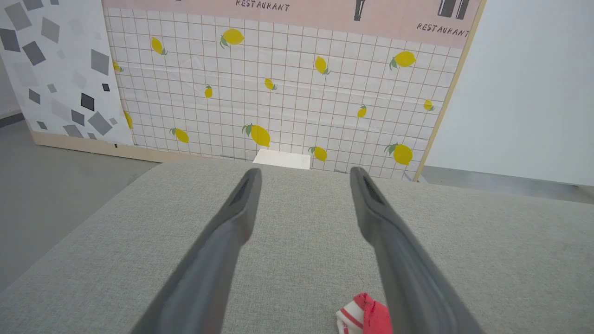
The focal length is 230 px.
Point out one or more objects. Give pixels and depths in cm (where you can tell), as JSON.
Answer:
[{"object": "garment", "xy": [367, 318]}, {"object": "lemon-patterned wall panel", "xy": [278, 93], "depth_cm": 85.7}]

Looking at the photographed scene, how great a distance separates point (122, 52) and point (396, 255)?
1112 millimetres

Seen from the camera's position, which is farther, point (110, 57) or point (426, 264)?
point (110, 57)

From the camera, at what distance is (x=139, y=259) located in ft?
0.784

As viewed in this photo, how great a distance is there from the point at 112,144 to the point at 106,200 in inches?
13.01

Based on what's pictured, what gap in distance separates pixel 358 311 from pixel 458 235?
198 millimetres

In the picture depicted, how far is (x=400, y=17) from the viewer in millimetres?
716

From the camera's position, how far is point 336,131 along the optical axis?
0.908 m

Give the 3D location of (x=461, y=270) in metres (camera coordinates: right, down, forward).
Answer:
(0.192, 0.131, 0.253)

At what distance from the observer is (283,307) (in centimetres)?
20.5

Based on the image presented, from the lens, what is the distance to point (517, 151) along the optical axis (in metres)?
1.077

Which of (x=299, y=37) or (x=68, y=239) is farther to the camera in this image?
(x=299, y=37)

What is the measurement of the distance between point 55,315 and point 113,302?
49mm

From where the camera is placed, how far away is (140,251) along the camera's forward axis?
248 mm

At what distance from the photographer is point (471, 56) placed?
2.976ft

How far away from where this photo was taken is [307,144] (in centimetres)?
94.8

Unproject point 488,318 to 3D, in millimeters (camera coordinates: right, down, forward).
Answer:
(188, 157, 205)

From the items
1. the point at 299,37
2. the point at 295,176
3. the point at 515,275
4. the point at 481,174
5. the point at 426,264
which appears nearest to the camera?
the point at 426,264
